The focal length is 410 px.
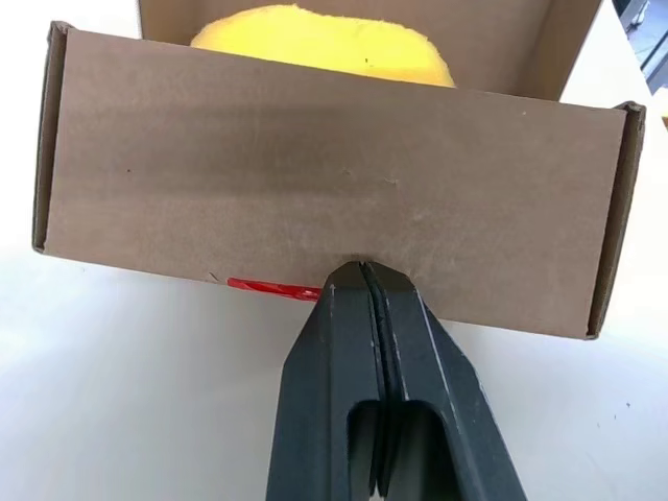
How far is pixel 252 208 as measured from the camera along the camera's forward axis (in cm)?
9.9

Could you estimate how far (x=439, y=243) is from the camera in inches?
3.91

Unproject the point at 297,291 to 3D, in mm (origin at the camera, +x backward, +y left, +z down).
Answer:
(-103, 9, 10)

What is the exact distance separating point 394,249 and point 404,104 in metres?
0.034

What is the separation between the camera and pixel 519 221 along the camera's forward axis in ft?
0.322

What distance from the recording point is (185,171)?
0.098m

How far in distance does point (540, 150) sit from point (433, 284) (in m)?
0.040

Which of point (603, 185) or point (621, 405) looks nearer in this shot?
point (603, 185)

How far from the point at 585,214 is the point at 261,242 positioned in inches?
3.07

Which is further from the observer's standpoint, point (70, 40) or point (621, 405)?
point (621, 405)

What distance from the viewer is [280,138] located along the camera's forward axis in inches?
3.81

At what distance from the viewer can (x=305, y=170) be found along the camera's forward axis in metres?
0.098

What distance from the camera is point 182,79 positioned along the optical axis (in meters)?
0.095

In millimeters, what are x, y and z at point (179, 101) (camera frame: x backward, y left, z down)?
(-96, 36, -35)

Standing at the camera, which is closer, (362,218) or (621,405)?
(362,218)

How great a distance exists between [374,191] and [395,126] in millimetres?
16

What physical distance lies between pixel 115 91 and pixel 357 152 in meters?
0.058

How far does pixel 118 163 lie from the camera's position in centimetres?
9.8

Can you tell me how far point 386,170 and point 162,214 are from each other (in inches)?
2.17

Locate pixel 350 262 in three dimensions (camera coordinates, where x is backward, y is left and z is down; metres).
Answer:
(-0.098, -0.004, 0.003)

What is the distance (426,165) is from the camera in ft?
0.318
